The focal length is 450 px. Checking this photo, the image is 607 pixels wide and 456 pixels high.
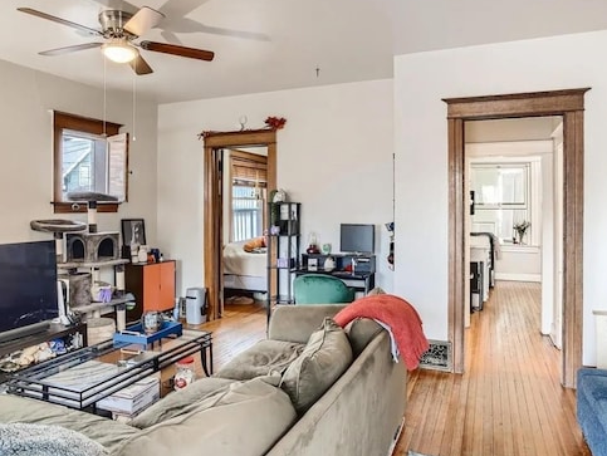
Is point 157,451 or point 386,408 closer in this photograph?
point 157,451

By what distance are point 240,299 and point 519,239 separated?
5.60m

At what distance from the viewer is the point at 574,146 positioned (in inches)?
139

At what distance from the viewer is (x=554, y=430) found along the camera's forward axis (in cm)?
299

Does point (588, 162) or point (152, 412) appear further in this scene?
point (588, 162)

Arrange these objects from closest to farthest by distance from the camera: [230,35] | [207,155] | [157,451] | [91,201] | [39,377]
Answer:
1. [157,451]
2. [39,377]
3. [230,35]
4. [91,201]
5. [207,155]

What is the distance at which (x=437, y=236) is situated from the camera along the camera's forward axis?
397 cm

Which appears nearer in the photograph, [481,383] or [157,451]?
[157,451]

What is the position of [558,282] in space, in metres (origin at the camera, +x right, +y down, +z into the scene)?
(2.57, 0.54, 4.55)

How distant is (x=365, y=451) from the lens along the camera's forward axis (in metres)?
2.01

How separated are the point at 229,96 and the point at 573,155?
155 inches

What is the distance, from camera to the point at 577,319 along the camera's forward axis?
11.9ft

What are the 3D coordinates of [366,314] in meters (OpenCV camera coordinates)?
(0.34, 0.47, 2.48)

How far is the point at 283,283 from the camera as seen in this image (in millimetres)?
5639

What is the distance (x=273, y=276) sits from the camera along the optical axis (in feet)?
18.5

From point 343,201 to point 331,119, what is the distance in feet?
3.20

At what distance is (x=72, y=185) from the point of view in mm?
4934

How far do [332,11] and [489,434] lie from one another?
9.85 ft

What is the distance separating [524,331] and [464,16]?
12.1 ft

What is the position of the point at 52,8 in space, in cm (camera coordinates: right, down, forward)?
(-172, -151, 297)

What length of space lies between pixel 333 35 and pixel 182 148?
125 inches

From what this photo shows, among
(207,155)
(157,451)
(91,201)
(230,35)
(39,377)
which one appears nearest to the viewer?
(157,451)

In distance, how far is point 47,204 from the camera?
460 cm
